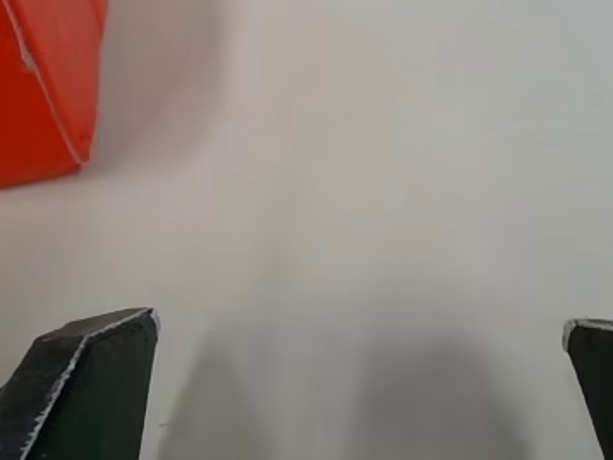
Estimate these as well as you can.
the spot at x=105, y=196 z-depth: 14.1 centimeters
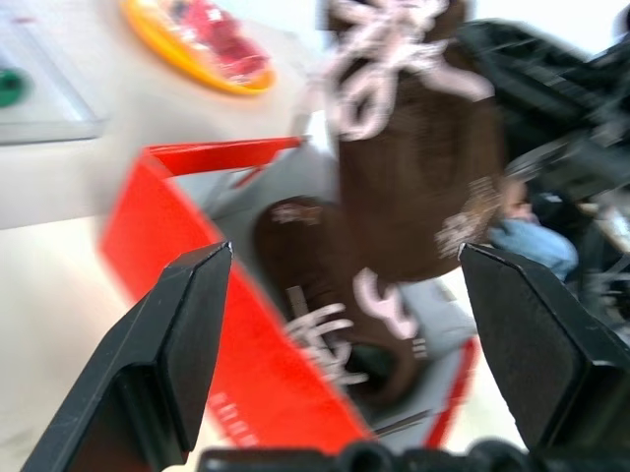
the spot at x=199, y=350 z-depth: 7.6 centimeters
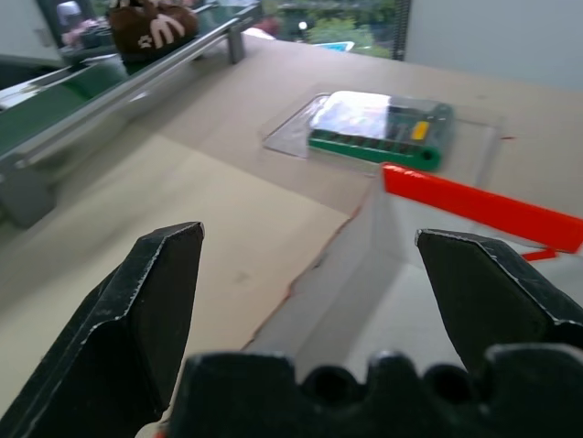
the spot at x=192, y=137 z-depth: 46.3 centimeters
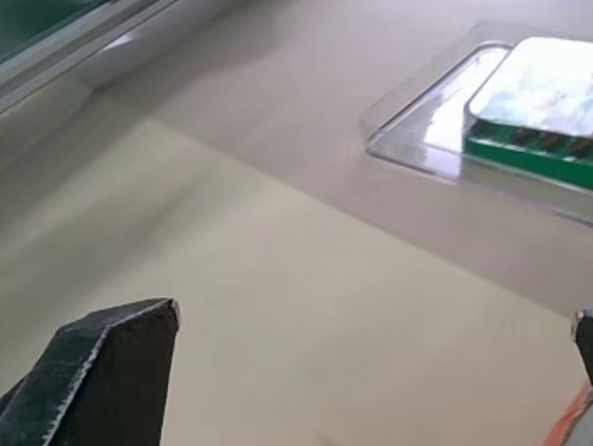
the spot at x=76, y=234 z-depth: 36.0 centimeters
